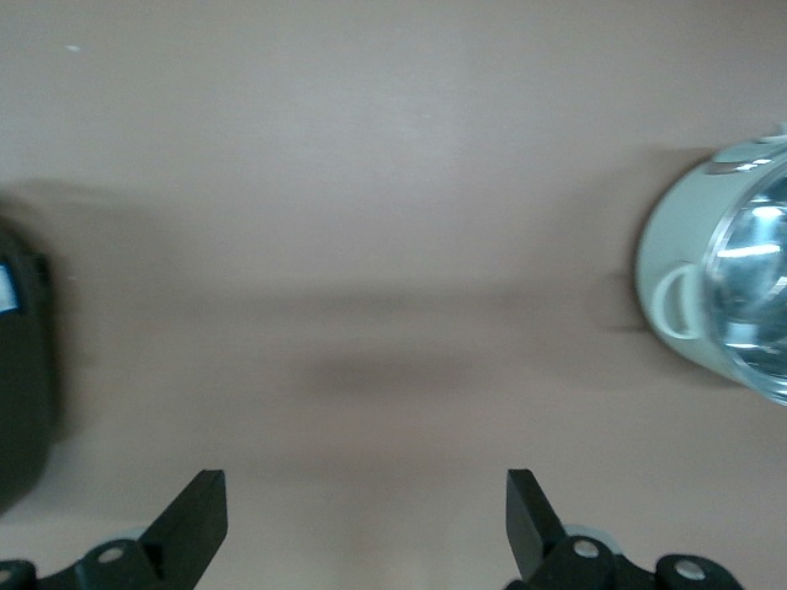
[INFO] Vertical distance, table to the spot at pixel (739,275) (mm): 57
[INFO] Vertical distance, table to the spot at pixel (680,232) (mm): 84
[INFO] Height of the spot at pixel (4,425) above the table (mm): 112
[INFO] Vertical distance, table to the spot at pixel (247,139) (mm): 0
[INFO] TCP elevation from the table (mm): 394
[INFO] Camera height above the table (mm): 541
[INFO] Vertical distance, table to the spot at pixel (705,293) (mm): 130
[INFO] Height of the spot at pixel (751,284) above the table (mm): 57
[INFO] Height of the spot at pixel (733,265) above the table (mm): 58
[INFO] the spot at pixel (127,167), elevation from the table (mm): 0
